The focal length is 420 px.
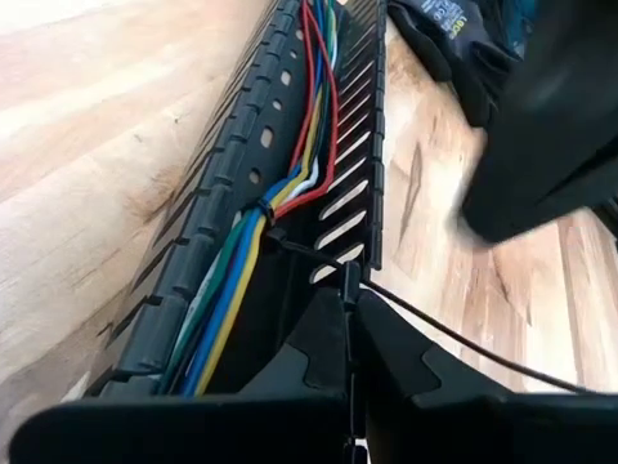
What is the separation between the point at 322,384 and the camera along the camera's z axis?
2.31 inches

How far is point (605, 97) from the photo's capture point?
8.8cm

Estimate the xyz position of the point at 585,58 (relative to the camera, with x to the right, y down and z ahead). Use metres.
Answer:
(0.061, -0.038, 0.091)

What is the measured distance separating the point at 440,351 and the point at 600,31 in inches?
3.11

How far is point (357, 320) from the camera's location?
87mm

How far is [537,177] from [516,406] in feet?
0.259

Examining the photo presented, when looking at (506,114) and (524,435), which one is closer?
(524,435)

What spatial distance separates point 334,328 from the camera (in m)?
0.079

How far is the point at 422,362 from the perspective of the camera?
66 mm

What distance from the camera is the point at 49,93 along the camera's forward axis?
12.8 cm

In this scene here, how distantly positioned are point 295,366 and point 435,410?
22 millimetres

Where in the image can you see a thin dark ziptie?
(301, 248)

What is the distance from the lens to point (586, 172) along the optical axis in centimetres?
9.4

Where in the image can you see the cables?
(303, 175)

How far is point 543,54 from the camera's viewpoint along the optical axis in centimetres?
9.9

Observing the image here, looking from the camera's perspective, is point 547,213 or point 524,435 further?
point 547,213

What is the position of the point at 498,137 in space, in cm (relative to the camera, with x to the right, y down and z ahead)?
(4.8, -2.4, 10.5)

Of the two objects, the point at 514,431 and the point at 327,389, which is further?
the point at 327,389
